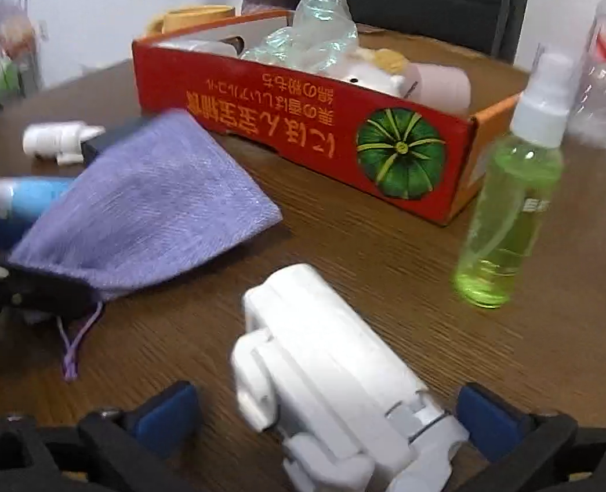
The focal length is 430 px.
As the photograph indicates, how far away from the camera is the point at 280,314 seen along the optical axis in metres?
0.150

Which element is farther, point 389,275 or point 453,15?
point 453,15

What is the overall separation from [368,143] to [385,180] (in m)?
0.026

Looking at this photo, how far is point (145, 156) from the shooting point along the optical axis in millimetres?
222

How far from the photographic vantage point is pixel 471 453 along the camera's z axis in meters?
0.133

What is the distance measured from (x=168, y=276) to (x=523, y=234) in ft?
0.543

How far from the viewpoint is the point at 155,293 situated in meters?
0.203

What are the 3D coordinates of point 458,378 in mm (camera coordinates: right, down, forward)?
(67, 56, 170)

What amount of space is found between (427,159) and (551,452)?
19.5 centimetres

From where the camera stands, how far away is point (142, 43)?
1.201 ft

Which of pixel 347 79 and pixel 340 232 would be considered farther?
pixel 347 79

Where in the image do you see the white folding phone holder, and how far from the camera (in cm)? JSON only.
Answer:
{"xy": [329, 377], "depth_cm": 12.6}

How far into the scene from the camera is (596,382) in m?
0.166

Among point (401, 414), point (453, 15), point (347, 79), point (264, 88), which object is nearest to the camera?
point (401, 414)

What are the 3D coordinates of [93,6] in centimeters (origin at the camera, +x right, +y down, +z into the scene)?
(-60.6, -70.0, 99.7)

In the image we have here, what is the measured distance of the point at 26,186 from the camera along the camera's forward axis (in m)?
0.229

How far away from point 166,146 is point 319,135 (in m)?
0.102

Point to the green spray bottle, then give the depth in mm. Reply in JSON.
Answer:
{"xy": [514, 215], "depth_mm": 171}

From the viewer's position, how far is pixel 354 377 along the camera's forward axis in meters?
0.123
